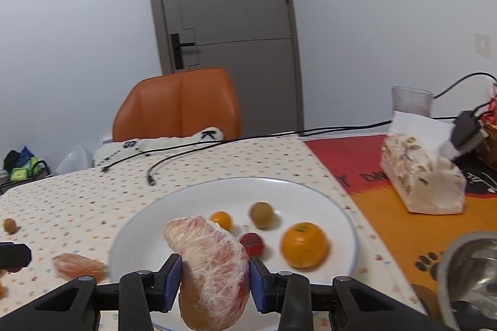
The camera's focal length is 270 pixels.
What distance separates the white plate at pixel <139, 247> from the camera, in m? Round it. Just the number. 0.25
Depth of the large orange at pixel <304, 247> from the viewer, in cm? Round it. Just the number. 20
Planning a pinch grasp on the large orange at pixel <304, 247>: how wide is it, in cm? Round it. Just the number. 4
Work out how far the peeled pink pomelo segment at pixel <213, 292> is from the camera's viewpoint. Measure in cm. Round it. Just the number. 11
